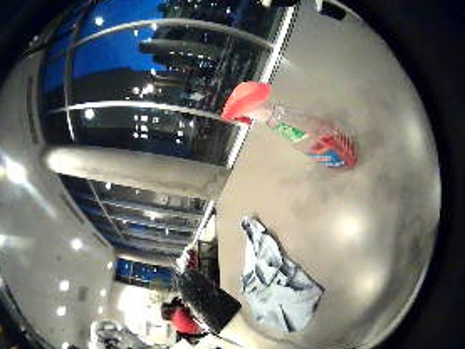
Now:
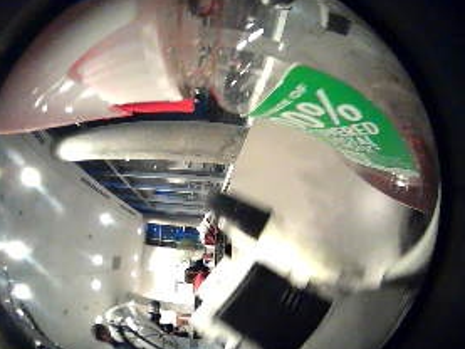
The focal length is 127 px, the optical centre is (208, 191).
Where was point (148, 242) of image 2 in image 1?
[118, 279]
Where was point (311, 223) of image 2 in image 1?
[282, 208]
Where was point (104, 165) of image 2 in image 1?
[87, 187]
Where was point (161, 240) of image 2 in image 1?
[132, 278]
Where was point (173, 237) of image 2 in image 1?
[145, 277]
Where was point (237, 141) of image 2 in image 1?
[220, 180]
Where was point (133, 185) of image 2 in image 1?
[110, 214]
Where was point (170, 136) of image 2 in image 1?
[160, 169]
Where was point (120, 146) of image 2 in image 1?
[106, 169]
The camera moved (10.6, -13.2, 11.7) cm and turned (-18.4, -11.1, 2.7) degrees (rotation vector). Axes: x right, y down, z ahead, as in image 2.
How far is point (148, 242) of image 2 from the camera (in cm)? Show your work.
Same point in image 1: (118, 279)
Lens distortion: too large to triangulate
Estimated depth: about 673.0 cm
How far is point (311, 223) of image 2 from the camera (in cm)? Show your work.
Same point in image 1: (282, 208)
Lens distortion: too large to triangulate
Estimated depth: about 19.7 cm
